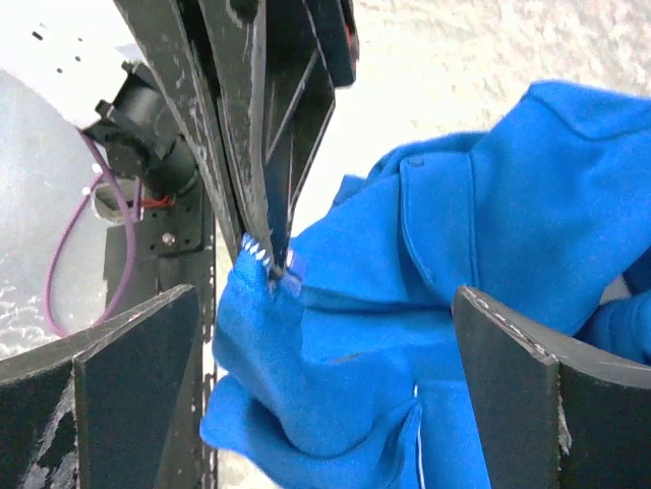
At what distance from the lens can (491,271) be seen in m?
0.370

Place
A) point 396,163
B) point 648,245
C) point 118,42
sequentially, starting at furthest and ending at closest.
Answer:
point 118,42 > point 396,163 > point 648,245

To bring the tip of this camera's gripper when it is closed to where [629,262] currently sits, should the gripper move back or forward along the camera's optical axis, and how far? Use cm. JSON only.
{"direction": "forward", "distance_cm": 16.9}

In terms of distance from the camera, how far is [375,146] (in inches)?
20.30

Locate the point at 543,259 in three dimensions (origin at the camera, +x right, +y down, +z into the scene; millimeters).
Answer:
(178, 12, 352)

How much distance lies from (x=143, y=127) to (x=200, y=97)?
0.314 metres

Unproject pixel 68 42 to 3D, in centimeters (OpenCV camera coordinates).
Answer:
(-21.1, -16.6, 36.7)

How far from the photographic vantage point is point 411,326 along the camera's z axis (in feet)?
1.246

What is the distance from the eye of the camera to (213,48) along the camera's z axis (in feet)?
0.398

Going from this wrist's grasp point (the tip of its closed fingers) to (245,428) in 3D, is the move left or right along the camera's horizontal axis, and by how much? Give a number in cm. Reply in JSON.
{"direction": "left", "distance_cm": 3.0}

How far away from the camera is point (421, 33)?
579 mm

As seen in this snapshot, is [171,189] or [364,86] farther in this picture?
[364,86]

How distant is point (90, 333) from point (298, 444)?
8.4cm

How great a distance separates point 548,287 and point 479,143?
16.4 centimetres

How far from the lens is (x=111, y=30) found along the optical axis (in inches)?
25.79

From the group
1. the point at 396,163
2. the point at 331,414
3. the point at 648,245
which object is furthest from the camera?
the point at 396,163

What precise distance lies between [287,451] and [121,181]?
1.462ft

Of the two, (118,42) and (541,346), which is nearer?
(541,346)

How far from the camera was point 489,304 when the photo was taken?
0.119 metres

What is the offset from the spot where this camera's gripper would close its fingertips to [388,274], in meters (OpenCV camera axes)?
(0.054, 0.008, 0.230)

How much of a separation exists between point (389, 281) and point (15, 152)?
533 mm

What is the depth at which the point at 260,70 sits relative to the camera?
4.91 inches

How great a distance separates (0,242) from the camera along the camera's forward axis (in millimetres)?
536

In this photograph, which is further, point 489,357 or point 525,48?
point 525,48

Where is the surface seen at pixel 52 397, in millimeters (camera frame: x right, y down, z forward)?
(-47, 26, 77)

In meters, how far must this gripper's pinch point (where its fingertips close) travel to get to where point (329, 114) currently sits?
0.072

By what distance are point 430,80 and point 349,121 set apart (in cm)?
11.6
